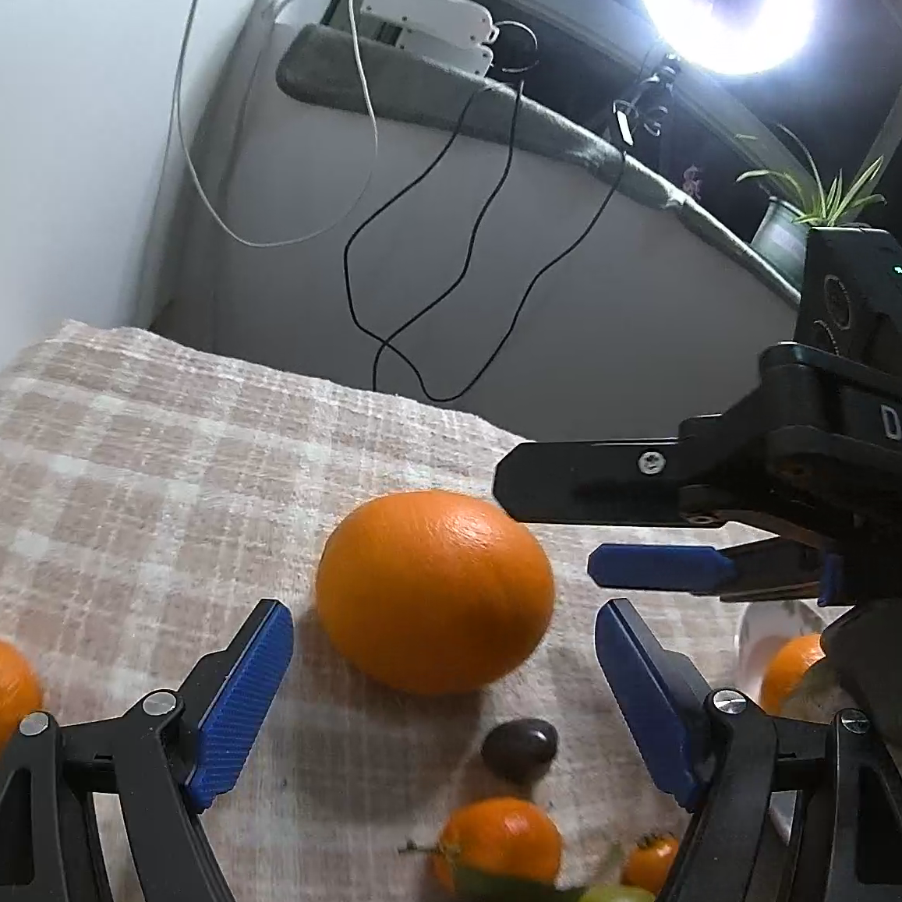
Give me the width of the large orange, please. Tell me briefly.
Close to 71 mm.

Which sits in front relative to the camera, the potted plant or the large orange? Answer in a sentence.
Pretty sure it's the large orange.

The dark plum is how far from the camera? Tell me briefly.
Around 134 mm.

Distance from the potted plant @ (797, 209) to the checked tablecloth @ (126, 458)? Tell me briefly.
Straight line: 847 mm.

